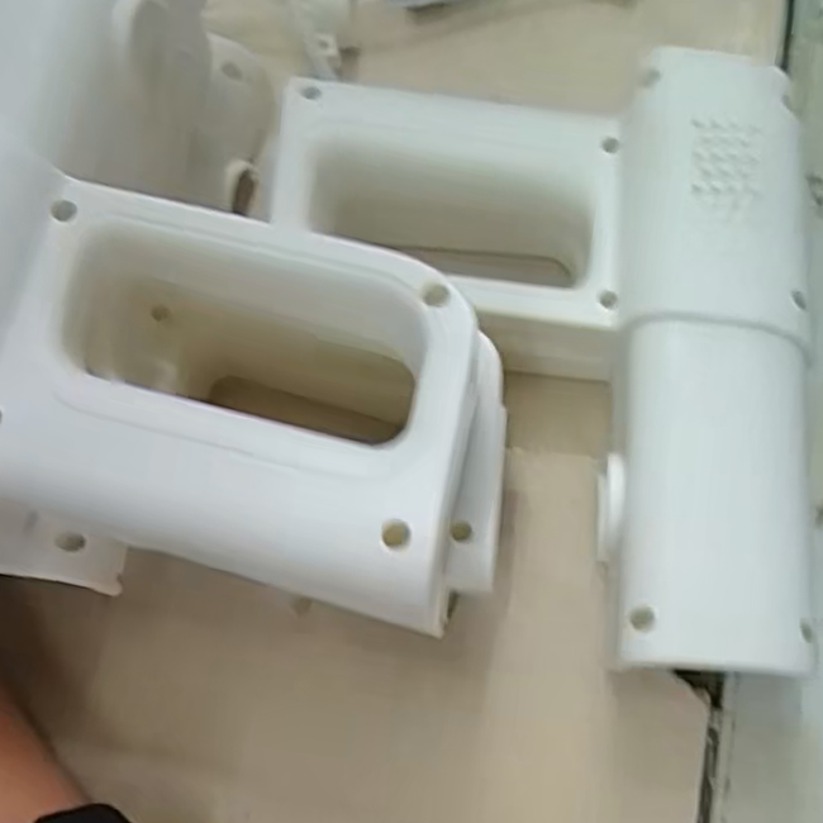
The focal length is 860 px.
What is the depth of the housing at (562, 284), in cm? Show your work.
Edges: (664, 47), (664, 670)
True size ≈ 21.0 cm
Apparent size = 670 − 47 = 623 px
Distance from the camera = focal length × true size ÷ apparent size = 860 × 21.0 ÷ 623 = 29.0 cm
